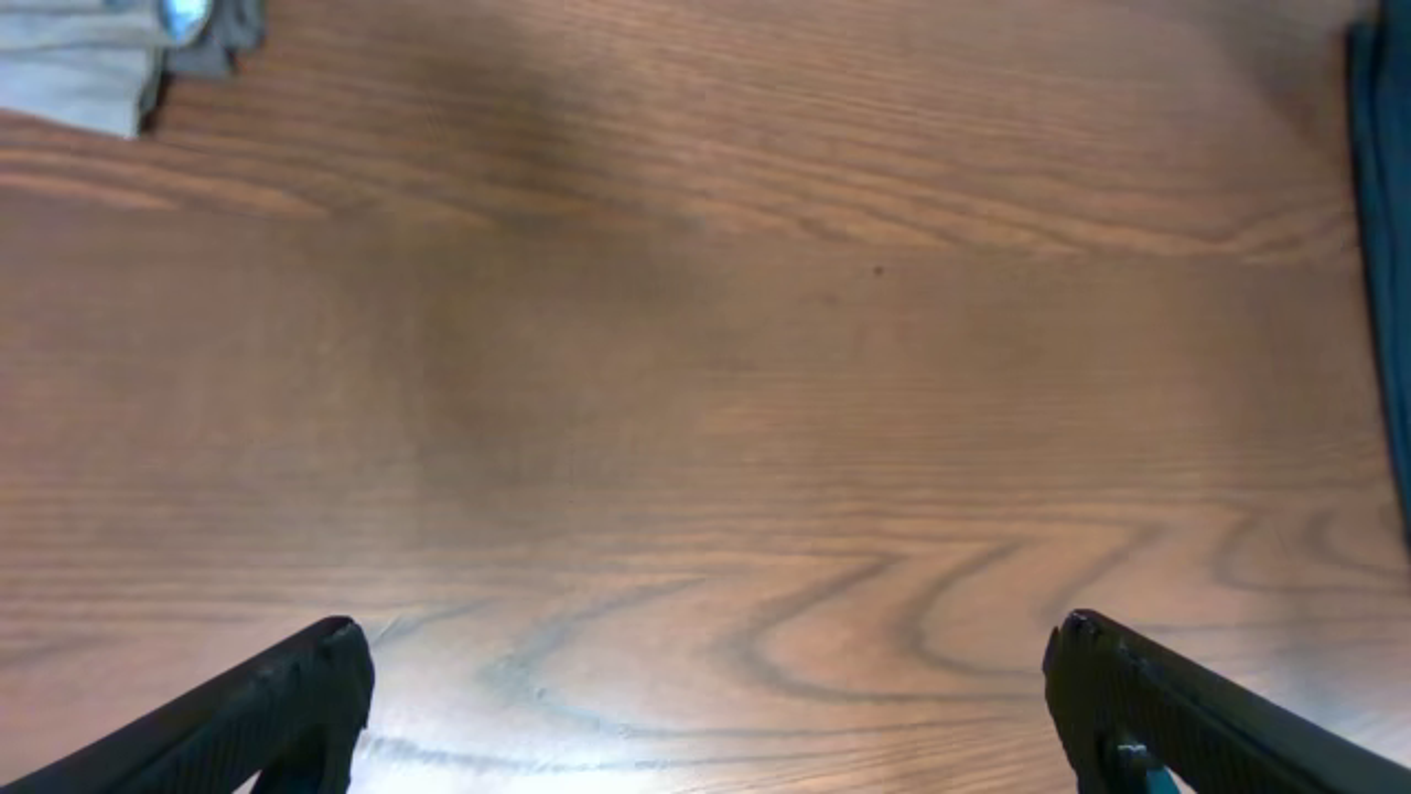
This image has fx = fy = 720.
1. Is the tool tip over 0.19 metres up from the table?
Yep
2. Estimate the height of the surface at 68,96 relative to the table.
Around 0.018 metres
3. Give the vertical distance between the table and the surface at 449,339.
Around 0.000 metres
